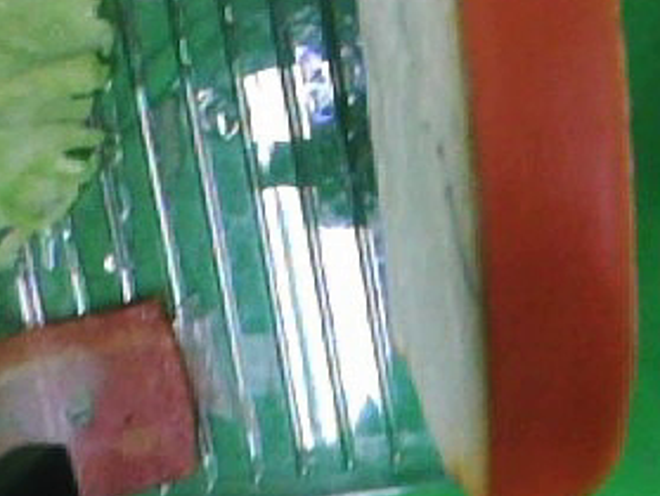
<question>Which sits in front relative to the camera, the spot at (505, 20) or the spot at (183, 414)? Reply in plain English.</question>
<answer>The spot at (505, 20) is closer to the camera.</answer>
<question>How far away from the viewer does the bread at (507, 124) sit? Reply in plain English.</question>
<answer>Estimated at 123 millimeters.</answer>
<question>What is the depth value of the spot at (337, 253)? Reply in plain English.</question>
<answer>268 millimeters or so.</answer>
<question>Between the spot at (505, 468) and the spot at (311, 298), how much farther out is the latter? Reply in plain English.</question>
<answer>Something like 132 millimeters.</answer>
